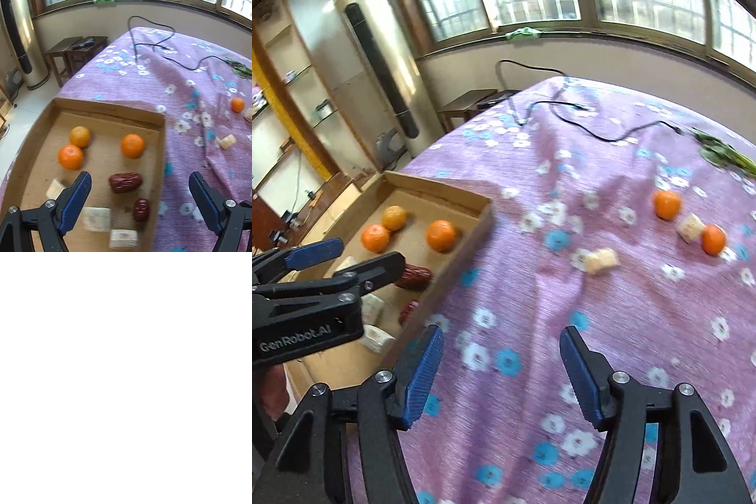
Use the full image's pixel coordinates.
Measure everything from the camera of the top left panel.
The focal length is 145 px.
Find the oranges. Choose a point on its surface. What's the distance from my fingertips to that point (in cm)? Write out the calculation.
Where the fingertips would meet: at (140, 171), depth: about 13.1 cm
Oranges: at (132, 145), depth: about 20.1 cm
Ahead = object depth - fingertip depth = 20.1 - 13.1 = 7.0 cm
Right of the fingertips: about -1.1 cm
Down from the fingertips: about -1.9 cm
Straight-line distance = sqrt(ahead^2 + right^2 + down^2) = sqrt(7.0^2 + (-1.1)^2 + (-1.9)^2) = 7.3 cm
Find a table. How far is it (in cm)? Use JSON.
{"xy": [188, 92], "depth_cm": 26.4}
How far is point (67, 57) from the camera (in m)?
1.064
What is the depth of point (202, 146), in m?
0.236
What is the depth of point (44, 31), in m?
1.124
